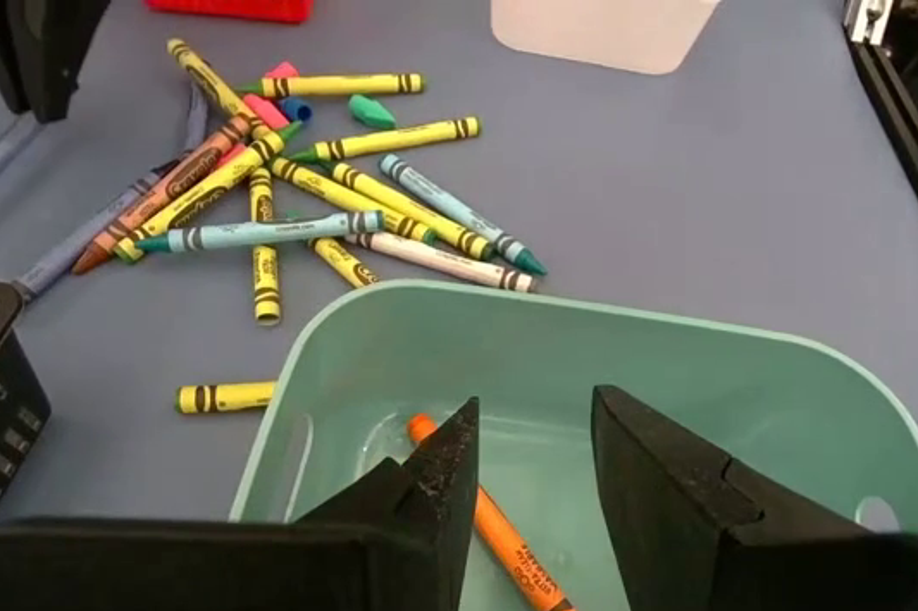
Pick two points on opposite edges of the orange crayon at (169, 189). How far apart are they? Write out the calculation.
Real size ≈ 9.2 cm
Endpoints: (73, 273), (247, 121)
Size in the image = sqrt((247 - 73)^2 + (273 - 121)^2) = 231 px
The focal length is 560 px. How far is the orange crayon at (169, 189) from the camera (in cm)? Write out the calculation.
Distance = focal length * real size / size in the image = 560 * 9.2 / 231 = 22.3 cm
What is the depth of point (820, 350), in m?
0.146
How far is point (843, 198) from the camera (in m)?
0.276
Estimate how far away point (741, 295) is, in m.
0.234
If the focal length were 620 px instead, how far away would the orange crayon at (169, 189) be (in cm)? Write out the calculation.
Distance = focal length * real size / size in the image = 620 * 9.2 / 231 = 24.7 cm
